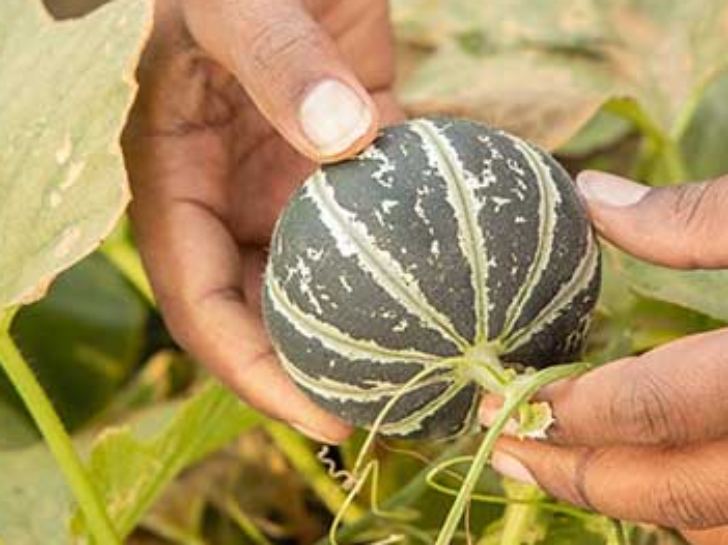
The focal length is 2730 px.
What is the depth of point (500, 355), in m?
0.629
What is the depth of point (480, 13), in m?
0.833
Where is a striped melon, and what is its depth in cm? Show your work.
Position in the image: (430, 276)
Opposite edges: (281, 359), (575, 193)
Span in the image = √((575 − 281)² + (359 − 193)²) = 338 px
True span ≈ 7.7 cm
Distance from the camera = focal length × true span ÷ span in the image = 2730 × 7.7 ÷ 338 = 62.2 cm
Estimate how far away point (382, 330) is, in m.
0.618
